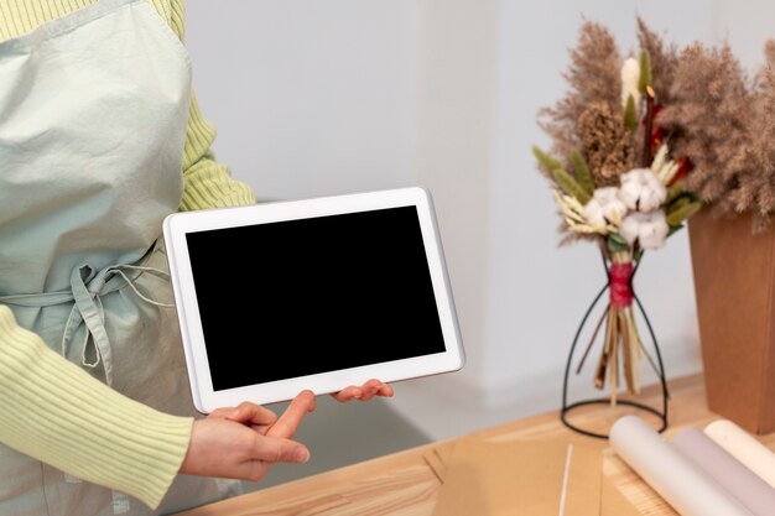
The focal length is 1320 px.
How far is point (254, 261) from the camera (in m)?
1.070
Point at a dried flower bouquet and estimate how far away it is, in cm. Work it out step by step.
Pixel: (618, 176)
Edges: (603, 27), (614, 402)
Span in the image = sqrt((614 - 603)**2 + (402 - 27)**2) = 375 px
True span ~ 37.3 cm
Depth = focal length * true span / span in the image = 1320 * 37.3 / 375 = 131.3 cm
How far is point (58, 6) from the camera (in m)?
1.062
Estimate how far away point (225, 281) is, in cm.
105.5
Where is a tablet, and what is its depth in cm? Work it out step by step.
Pixel: (312, 296)
Edges: (176, 306), (448, 283)
Span in the image = sqrt((448 - 176)**2 + (306 - 283)**2) = 273 px
True span ~ 22.3 cm
Depth = focal length * true span / span in the image = 1320 * 22.3 / 273 = 107.8 cm
